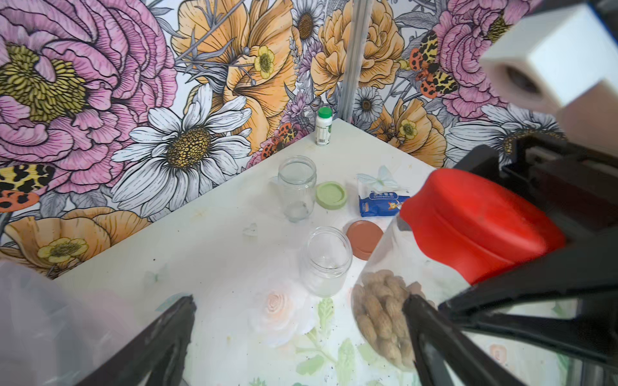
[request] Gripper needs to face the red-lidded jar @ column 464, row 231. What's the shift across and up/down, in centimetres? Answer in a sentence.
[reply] It needs 7.7 cm right and 2.4 cm up.
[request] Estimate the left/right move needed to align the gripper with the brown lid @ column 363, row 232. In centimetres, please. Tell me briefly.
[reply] Best guess: 13.4 cm right.
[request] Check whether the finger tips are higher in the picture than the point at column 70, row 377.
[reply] Yes.
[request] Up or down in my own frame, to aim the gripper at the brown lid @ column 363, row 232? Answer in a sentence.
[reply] You'd move down.
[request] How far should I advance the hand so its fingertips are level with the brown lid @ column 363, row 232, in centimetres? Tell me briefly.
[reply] 31.9 cm in the pointing direction.
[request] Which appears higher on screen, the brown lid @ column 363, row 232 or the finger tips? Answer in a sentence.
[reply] The brown lid @ column 363, row 232 is higher in the image.
